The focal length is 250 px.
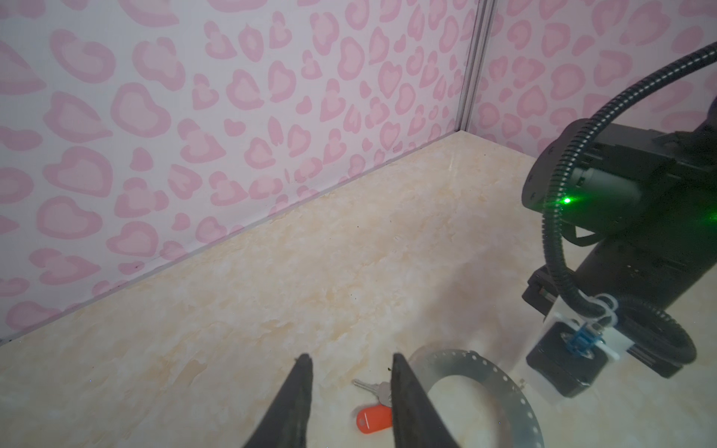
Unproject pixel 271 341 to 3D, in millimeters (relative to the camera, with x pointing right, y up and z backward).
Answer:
(-112, -160, -365)

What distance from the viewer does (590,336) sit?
0.170 meters

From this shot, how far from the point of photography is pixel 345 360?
1.107 ft

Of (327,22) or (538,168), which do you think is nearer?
(538,168)

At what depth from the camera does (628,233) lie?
19.4cm

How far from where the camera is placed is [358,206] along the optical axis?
22.37 inches

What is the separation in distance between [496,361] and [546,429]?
7.1cm

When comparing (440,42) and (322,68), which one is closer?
(322,68)

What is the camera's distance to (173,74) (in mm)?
385

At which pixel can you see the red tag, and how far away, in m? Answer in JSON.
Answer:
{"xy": [374, 419], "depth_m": 0.288}

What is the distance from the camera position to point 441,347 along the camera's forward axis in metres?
0.340

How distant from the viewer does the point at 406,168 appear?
66.4 centimetres

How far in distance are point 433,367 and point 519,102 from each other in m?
0.701

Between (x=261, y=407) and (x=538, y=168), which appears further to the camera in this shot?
(x=261, y=407)

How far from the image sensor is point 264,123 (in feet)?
1.616

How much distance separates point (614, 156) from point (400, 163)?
52.4 cm

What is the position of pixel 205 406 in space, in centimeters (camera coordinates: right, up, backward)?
(-17.7, -21.3, -31.2)

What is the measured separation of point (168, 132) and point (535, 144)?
33.90 inches
